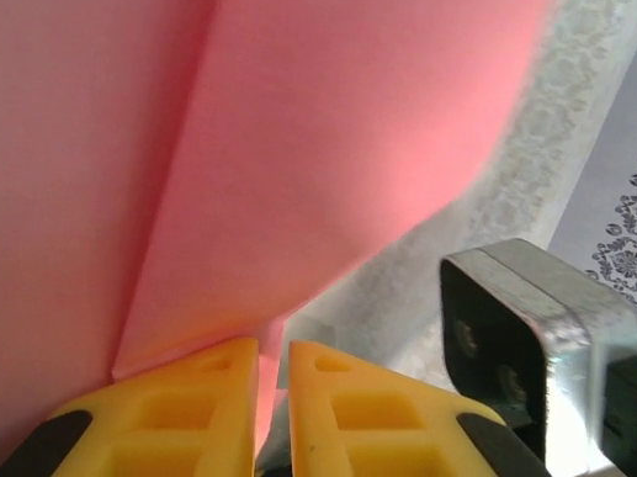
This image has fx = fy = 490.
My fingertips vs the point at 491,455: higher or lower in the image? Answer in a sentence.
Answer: In the image, the fingertips appear higher than the point at 491,455.
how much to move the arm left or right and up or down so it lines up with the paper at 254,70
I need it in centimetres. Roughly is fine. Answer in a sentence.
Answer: The move is 0cm left and 5cm up.
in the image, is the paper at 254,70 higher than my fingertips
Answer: Yes.
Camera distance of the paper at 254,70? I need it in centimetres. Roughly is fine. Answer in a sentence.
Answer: It's roughly 11cm from the lens.
